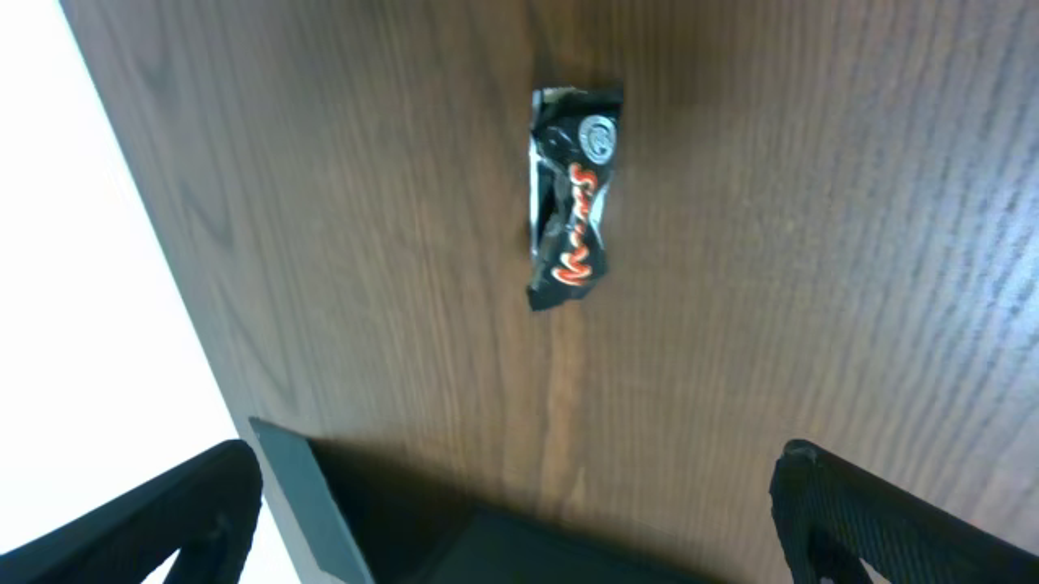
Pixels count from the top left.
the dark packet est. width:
3 centimeters
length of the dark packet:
8 centimeters
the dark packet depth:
17 centimeters
